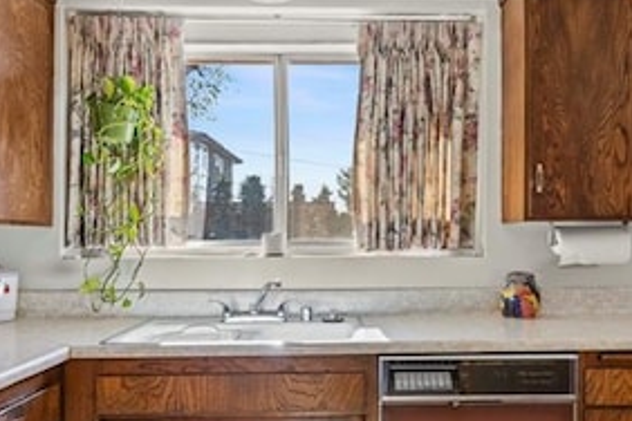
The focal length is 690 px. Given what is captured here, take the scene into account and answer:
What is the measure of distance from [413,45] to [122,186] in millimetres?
1327

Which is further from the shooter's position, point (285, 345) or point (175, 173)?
point (175, 173)

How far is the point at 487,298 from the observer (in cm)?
278

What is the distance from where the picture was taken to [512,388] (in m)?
2.11

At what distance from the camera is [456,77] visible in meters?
2.86

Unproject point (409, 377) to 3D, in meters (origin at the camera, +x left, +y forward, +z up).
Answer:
(-0.30, 2.14, -0.53)

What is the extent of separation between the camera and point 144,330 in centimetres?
251

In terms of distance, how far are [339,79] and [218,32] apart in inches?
21.3

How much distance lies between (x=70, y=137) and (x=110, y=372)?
3.75ft

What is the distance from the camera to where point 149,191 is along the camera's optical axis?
9.46 ft

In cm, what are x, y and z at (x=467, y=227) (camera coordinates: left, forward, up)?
(-64, 285, -7)

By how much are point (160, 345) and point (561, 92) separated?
64.4 inches

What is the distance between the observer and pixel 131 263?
286cm

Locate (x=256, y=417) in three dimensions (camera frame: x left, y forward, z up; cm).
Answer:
(18, 215, -65)

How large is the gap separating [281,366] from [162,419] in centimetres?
40

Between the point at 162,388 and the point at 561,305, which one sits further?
the point at 561,305

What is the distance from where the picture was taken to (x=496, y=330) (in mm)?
2325

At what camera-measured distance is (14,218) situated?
2519mm

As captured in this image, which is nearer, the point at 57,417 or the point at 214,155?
the point at 57,417

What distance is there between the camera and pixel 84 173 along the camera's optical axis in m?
2.90

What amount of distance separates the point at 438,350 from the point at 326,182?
3.46 ft
